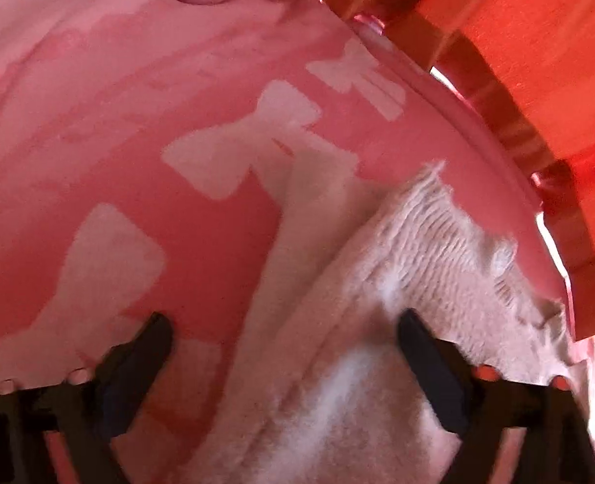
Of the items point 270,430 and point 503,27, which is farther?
point 503,27

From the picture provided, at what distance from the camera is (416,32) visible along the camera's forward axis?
0.252 meters

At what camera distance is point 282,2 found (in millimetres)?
224

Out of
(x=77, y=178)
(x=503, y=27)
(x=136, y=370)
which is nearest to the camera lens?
(x=136, y=370)

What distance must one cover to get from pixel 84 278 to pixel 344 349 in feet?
0.330

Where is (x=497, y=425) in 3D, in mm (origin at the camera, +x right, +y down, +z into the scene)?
(49, 45, 51)

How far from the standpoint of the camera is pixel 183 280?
113mm

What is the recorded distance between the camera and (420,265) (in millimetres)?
137

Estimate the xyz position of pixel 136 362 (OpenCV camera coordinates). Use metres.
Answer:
(-0.048, 0.037, 0.077)

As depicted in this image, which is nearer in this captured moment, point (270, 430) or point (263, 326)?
point (270, 430)

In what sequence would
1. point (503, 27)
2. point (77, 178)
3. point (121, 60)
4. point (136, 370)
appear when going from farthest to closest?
point (503, 27)
point (121, 60)
point (77, 178)
point (136, 370)

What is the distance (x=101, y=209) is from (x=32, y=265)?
0.039 metres

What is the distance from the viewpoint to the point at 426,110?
0.265 metres

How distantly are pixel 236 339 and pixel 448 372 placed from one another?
0.079 metres

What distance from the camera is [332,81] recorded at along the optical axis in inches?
8.18

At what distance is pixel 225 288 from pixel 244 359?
0.030m

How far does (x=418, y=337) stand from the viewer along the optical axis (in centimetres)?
9.7

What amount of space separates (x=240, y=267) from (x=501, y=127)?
37.0 centimetres

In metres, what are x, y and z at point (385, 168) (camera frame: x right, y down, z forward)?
(0.060, -0.050, 0.195)

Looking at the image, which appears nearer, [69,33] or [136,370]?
[136,370]

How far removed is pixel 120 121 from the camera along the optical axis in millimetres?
123

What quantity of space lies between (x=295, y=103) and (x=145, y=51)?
104mm

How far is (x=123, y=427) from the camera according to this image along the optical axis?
0.205 feet
